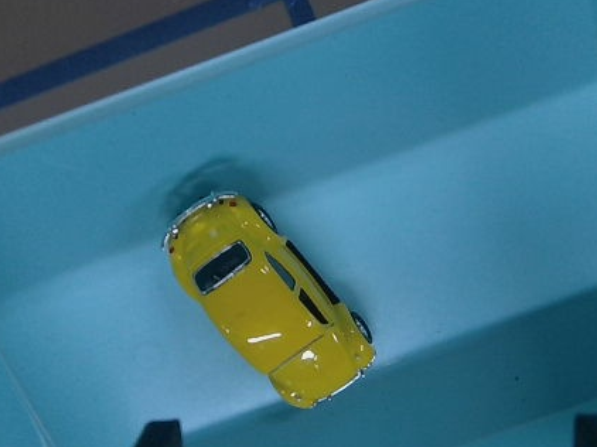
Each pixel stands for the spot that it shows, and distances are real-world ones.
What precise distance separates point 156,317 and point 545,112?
0.198 metres

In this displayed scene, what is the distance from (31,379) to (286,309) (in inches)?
5.27

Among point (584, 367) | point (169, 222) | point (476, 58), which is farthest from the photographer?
point (584, 367)

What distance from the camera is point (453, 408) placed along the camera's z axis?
0.331m

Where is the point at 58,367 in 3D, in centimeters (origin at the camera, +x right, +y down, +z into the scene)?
(-11.2, 6.7, 31.7)

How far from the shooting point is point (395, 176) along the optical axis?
0.289m

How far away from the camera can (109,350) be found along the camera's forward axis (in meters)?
0.315

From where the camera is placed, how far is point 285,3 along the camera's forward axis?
26.5 cm

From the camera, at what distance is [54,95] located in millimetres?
275

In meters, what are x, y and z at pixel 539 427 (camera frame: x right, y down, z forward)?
(0.122, 0.103, 0.333)

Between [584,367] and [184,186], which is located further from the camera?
[584,367]

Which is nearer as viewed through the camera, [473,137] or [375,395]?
[473,137]

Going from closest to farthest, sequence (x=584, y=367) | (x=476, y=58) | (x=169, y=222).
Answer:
(x=476, y=58)
(x=169, y=222)
(x=584, y=367)

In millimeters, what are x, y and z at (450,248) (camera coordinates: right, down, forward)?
(70, 11, 302)

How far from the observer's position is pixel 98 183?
0.285 metres

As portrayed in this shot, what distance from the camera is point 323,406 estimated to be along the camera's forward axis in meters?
0.329

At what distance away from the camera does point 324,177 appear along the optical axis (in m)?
0.288

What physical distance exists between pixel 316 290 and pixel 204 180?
6.8 centimetres

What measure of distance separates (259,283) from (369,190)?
65mm

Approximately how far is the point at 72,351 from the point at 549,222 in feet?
0.752

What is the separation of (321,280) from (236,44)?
11.0cm

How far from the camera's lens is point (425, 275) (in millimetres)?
307

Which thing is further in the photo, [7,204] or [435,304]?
[435,304]
